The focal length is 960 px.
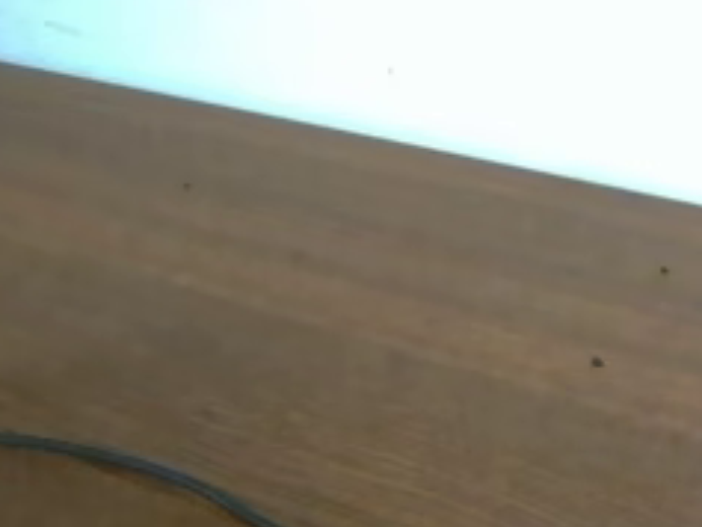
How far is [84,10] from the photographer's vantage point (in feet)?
1.697

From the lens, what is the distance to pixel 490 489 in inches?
12.19

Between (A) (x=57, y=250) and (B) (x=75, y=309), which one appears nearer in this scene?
(B) (x=75, y=309)

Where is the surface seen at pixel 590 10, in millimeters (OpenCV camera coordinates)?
(94, -102, 428)

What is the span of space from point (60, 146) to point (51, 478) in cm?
22.2

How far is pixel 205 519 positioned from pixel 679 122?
27.0 cm

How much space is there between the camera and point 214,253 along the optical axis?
0.405 m

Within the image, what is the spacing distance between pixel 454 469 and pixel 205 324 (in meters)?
0.112

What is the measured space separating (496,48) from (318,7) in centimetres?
8.5

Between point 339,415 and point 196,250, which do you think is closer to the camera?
point 339,415

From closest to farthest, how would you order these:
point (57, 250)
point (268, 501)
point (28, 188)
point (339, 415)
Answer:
point (268, 501), point (339, 415), point (57, 250), point (28, 188)

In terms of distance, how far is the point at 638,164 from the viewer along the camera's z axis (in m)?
0.454

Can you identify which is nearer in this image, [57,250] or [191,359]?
[191,359]

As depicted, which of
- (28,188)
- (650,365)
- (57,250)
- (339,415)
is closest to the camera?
(339,415)

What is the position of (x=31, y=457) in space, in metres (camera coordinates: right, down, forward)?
(-0.107, 0.064, 0.305)

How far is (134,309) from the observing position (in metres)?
0.372

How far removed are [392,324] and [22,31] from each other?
0.305 metres

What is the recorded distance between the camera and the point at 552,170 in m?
0.470

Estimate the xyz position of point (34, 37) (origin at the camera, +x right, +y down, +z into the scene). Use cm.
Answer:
(-18.1, -12.9, 53.8)

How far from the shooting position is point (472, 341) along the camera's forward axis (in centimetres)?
36.8

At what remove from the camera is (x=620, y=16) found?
425mm

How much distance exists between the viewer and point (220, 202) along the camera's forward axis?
437mm

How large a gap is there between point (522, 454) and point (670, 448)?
48mm
